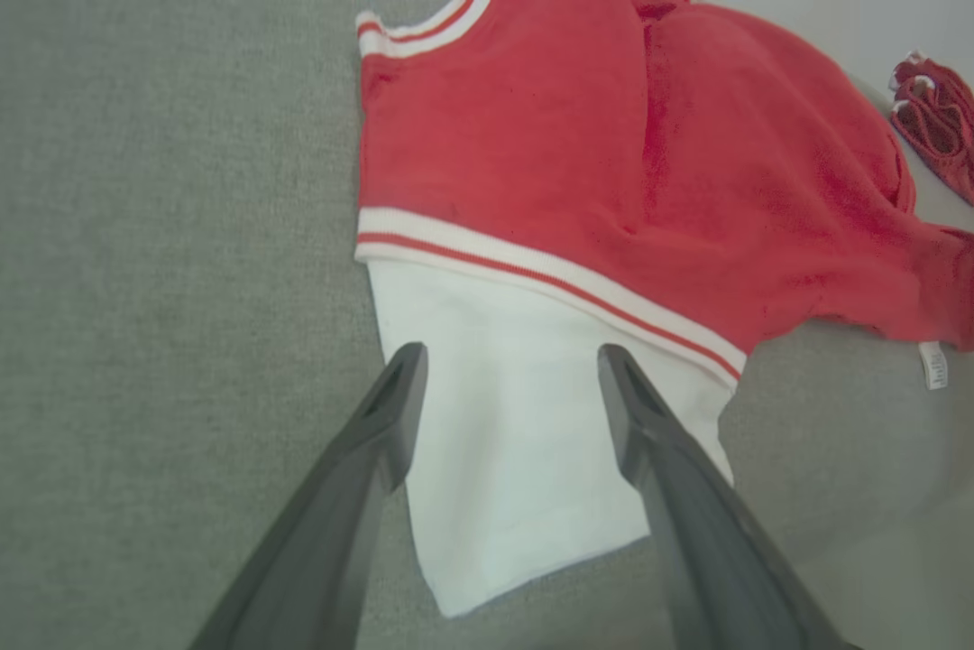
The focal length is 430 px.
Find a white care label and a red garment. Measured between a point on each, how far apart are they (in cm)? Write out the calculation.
White care label: at (934, 362), depth ≈ 26.5 cm
Red garment: at (629, 156), depth ≈ 18.2 cm
Difference in the image plane ≈ 24.4 cm
Depth difference = 26.5 - 18.2 = 8.3 cm
Straight-line distance = √(difference in the image plane² + depth difference²) = √(24.4² + 8.3²) = 25.8 cm
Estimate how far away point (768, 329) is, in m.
0.20
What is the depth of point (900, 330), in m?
0.25
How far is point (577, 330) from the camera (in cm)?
16.2
